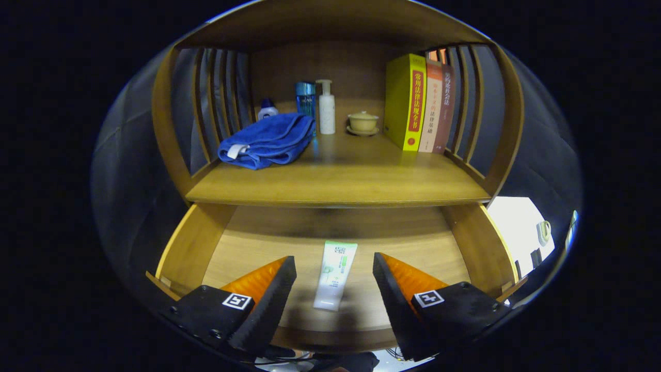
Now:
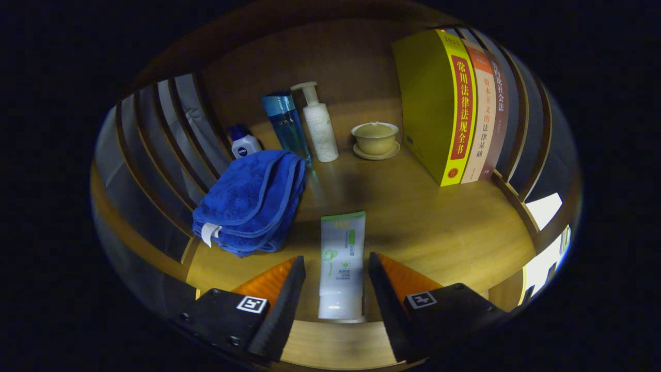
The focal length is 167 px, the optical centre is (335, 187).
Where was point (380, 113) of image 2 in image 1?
[370, 108]
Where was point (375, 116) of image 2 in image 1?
[365, 109]
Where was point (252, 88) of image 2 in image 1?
[290, 78]
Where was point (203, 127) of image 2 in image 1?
[246, 94]
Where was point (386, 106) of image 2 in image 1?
[373, 104]
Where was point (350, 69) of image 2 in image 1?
[355, 78]
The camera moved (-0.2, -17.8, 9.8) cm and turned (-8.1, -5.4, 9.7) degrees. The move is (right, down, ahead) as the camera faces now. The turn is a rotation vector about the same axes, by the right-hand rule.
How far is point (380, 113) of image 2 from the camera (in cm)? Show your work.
Match in image 1: (370, 108)
Lens distortion: too large to triangulate
Depth by eye ~ 29.2 cm
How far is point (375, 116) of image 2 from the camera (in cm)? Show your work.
Match in image 1: (365, 109)
Lens distortion: too large to triangulate
Depth by eye ~ 29.7 cm
